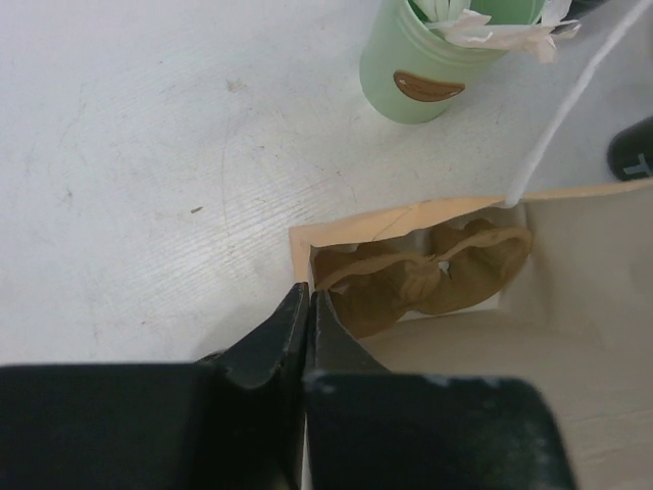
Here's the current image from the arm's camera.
Point (140, 194) lies at roughly 395 mm from the camera.
Point (187, 289) lies at roughly 399 mm from the camera.
In this image, the depth of point (181, 157) is roughly 398 mm.
Relative to the camera, point (575, 161) sits at a depth of 423 mm.
From where the picture was taken, point (187, 102) is about 397 mm away.
The z-distance from the camera to point (170, 174) is 397 mm.
